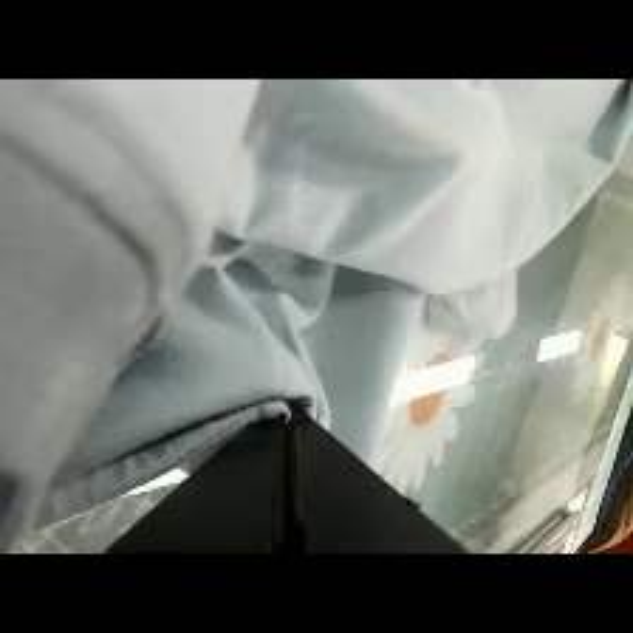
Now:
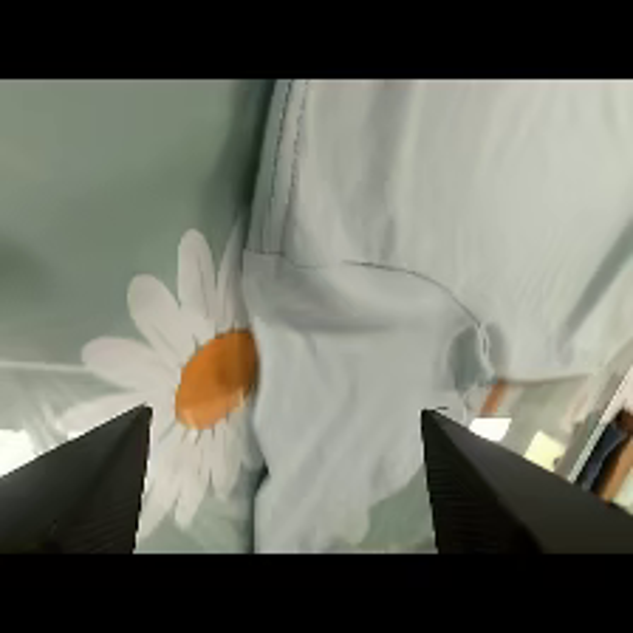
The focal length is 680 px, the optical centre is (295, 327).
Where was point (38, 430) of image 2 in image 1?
out of view
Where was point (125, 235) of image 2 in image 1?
out of view
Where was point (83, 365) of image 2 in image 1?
out of view
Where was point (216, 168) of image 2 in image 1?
out of view
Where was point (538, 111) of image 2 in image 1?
out of view
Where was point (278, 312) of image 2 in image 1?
out of view
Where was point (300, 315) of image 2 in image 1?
out of view
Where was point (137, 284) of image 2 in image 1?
out of view
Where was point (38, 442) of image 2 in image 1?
out of view
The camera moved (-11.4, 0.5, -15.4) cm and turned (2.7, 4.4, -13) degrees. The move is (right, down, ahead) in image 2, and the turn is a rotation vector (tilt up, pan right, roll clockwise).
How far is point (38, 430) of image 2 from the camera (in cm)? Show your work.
Same point in image 1: out of view, so can't triangulate
Depth ≈ 18.6 cm
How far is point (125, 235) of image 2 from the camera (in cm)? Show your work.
Same point in image 1: out of view, so can't triangulate
Depth ≈ 17.9 cm
